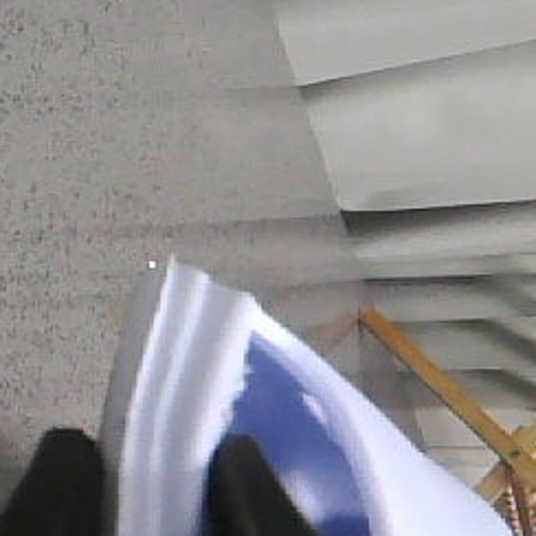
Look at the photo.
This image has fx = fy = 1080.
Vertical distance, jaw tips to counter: 0.131 meters
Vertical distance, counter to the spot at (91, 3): 0.000 meters
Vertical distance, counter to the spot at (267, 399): 0.137 meters
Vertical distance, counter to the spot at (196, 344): 0.139 meters
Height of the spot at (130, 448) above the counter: 0.135 meters
